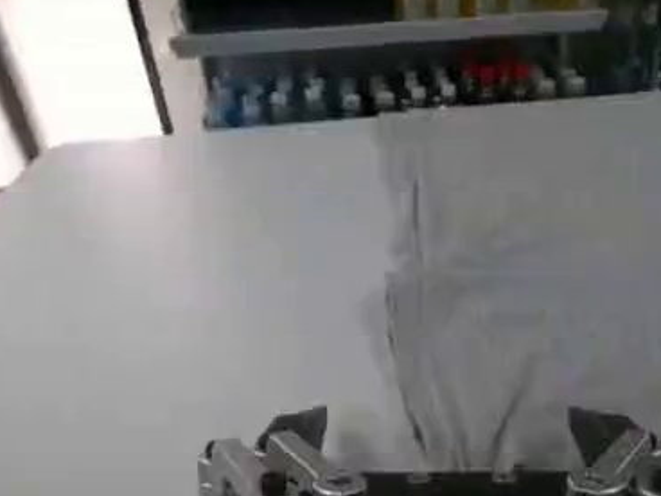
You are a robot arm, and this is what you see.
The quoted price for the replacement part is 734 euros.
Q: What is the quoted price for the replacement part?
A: 734 euros
Q: Between the spot at [419, 446] and the spot at [13, 27], what's the distance (centimetres)?
A: 199.7
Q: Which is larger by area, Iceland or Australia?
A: Australia is larger by area than Iceland.
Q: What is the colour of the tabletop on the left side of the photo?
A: White or pale grey
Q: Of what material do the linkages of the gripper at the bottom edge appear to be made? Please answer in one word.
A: Metal
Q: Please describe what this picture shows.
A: The picture shows a gripper over a pale table with a wrinkled, thin grey material spread over its right side, and shelves of bottles in the background.
Q: Using depth, how far is the spot at [647, 257] from the spot at [485, 76] (centimetres)?
A: 105.1
Q: What's the camera depth reading for the spot at [647, 257] (centimetres)?
A: 30.3
